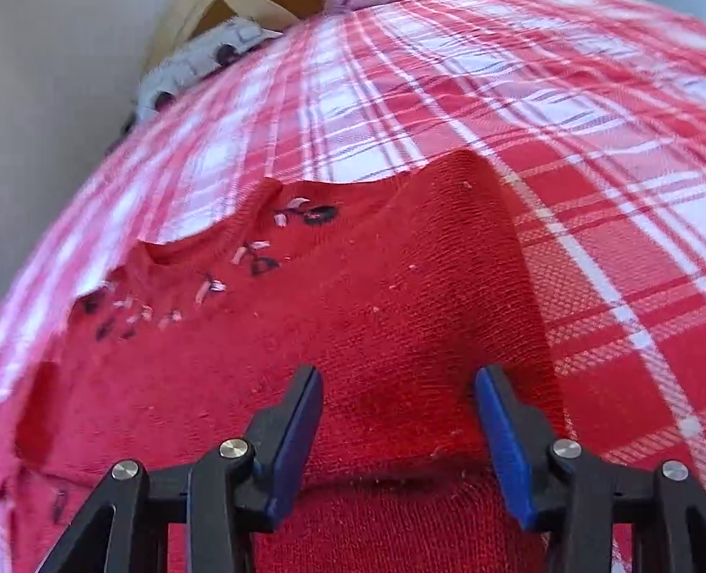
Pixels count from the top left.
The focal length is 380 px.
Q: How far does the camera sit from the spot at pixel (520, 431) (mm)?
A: approximately 80 mm
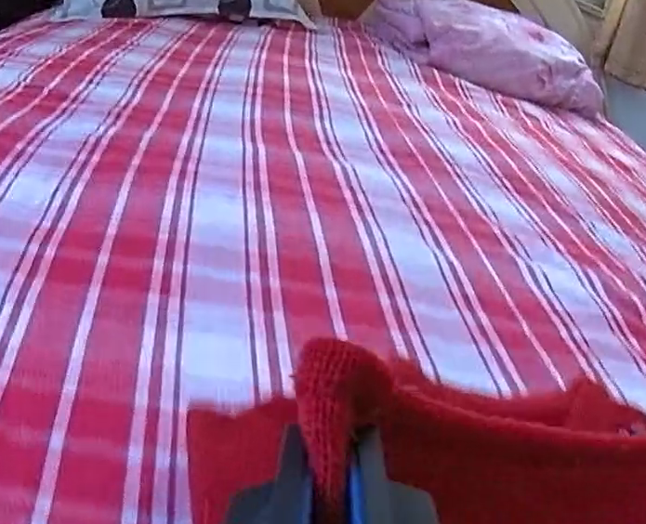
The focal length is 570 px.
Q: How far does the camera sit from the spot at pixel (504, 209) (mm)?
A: approximately 644 mm
